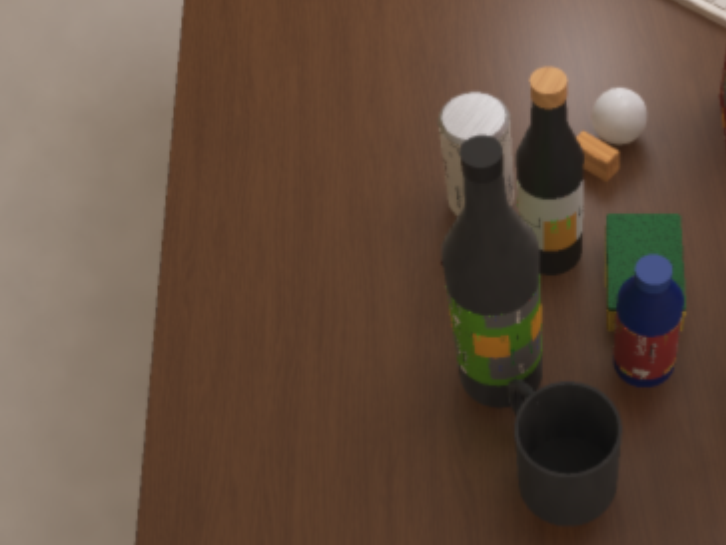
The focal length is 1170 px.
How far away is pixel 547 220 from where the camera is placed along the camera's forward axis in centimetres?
103.9

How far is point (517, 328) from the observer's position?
3.062 ft

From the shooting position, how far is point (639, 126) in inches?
45.47

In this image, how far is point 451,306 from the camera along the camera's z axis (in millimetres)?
941

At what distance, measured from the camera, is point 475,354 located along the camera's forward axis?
96.8 cm

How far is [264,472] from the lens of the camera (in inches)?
40.62

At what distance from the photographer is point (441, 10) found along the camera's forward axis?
1.337m

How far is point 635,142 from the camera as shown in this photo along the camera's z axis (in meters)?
1.188

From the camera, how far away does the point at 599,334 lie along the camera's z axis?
1.062 metres
